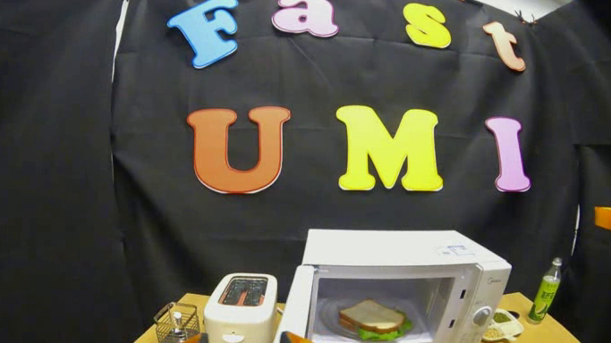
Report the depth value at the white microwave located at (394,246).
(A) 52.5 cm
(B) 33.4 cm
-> (A) 52.5 cm
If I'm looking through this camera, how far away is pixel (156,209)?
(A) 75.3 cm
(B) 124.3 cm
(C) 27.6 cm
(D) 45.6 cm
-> (A) 75.3 cm
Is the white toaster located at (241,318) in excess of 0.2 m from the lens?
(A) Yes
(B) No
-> (A) Yes
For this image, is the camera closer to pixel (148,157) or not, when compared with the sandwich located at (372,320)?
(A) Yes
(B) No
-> (B) No
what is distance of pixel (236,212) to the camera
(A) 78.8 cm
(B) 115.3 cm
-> (A) 78.8 cm
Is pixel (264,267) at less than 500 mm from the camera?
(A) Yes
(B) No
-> (B) No
